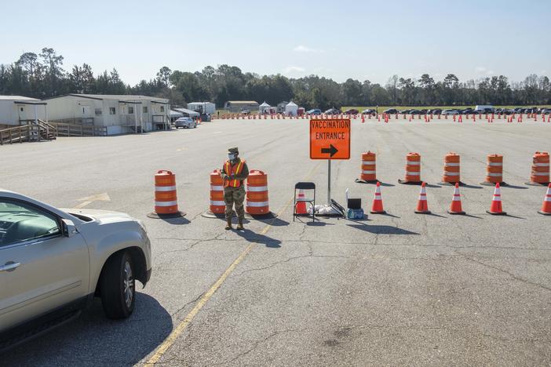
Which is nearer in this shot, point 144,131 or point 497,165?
point 497,165

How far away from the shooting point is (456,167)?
1647 centimetres

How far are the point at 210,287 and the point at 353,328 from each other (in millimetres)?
2191

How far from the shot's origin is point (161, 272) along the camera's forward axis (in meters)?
7.70

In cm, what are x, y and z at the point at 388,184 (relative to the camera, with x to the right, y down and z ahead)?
(362, 4, 1659)

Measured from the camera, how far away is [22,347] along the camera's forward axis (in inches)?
205

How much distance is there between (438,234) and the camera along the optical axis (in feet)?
33.1

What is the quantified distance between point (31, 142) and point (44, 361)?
37993 millimetres

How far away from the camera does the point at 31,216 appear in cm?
525

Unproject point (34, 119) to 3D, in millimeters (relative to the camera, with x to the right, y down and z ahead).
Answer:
(-20150, -5341, 43438)

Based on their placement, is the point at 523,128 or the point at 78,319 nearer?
the point at 78,319

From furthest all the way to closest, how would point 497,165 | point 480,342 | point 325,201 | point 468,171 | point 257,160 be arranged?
point 257,160 > point 468,171 > point 497,165 > point 325,201 > point 480,342

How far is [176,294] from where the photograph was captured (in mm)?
6758

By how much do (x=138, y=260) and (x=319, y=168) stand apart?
1499 cm

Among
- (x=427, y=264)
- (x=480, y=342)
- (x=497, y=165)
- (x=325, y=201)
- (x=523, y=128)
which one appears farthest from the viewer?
(x=523, y=128)

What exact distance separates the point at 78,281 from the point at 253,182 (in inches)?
251

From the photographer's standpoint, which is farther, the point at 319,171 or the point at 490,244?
the point at 319,171

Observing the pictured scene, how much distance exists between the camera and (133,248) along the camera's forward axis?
6137mm

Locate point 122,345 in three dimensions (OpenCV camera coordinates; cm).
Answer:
(-154, 164, 525)

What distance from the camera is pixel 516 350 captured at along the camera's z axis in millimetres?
5168

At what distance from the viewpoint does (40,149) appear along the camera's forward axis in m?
32.2

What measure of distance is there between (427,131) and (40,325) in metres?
46.1

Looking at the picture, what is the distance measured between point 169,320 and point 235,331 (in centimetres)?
82
